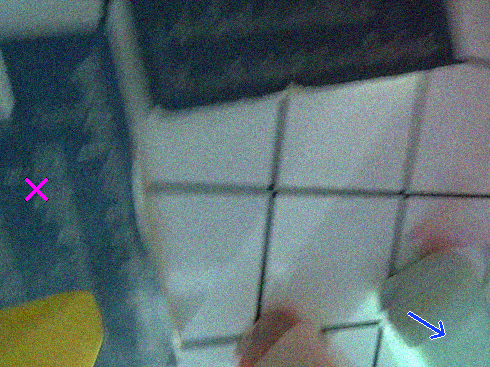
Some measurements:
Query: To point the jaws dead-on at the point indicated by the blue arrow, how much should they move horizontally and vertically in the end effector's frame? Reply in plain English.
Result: About 91mm to the right and 153mm down.
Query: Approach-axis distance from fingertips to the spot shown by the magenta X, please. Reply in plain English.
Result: About 104mm, forward only.
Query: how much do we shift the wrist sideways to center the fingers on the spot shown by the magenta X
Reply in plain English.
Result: Estimate: 129mm to the left.
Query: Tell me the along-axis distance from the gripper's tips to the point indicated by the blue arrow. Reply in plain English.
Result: About 128mm, forward only.
